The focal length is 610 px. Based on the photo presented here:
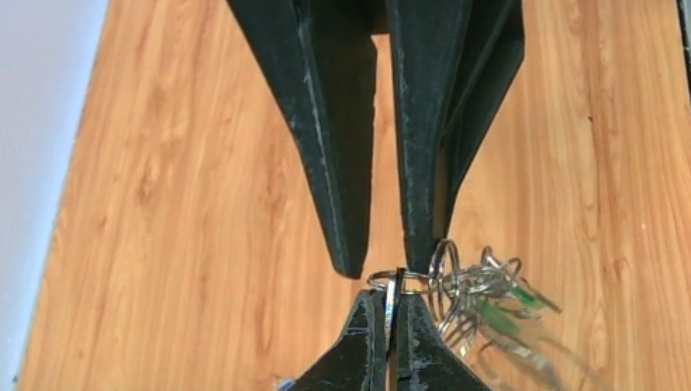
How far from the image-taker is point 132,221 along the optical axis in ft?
2.283

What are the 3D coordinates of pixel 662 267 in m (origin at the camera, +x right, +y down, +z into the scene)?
(0.211, 0.048, 0.385)

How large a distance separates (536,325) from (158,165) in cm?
46.8

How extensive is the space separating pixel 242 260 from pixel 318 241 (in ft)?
0.282

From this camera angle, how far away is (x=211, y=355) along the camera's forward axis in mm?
564

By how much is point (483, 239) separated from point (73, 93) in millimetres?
635

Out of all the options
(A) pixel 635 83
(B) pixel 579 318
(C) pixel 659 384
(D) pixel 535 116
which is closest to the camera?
(C) pixel 659 384

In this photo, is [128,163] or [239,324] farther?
[128,163]

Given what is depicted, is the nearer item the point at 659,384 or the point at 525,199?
the point at 659,384

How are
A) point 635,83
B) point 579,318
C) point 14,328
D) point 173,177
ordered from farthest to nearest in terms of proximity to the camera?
point 14,328, point 173,177, point 635,83, point 579,318

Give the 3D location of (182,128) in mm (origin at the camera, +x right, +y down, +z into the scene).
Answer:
(-182, -74, 708)

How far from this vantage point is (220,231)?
2.023ft

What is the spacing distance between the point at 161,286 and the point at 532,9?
444 mm

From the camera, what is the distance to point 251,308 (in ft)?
1.831

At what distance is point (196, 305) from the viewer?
23.50 inches

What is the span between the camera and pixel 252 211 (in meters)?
0.603

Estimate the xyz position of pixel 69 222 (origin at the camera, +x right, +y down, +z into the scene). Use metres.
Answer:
(-0.329, 0.034, 0.758)

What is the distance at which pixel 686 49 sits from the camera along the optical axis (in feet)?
1.422

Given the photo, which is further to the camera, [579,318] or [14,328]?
[14,328]

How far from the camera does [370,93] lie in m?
0.185

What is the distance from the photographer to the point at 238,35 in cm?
71.6

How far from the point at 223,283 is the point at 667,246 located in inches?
15.36

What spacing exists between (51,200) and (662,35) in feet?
2.345
